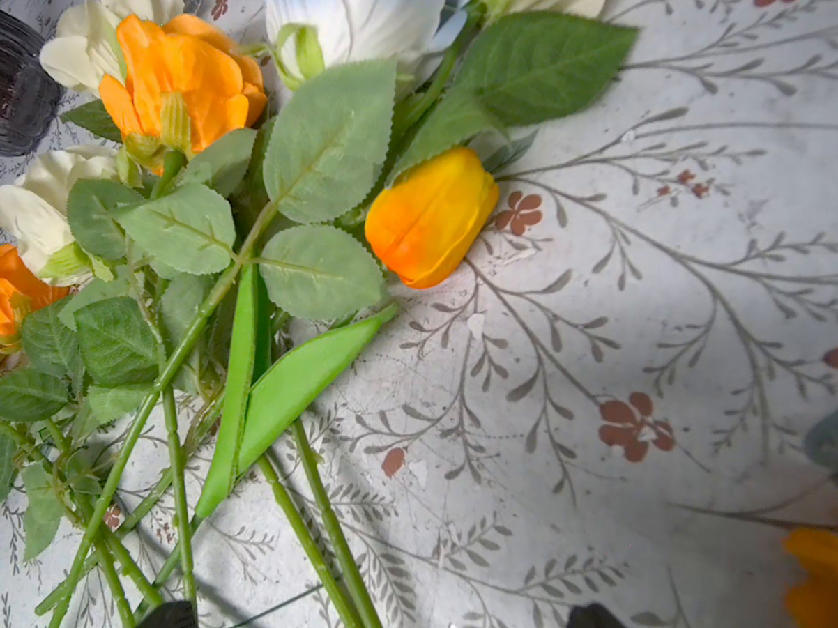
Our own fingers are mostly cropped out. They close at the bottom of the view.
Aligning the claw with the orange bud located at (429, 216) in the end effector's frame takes 1.3 cm to the right and 5.9 cm up.
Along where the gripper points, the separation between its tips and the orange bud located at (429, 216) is 8.9 cm.
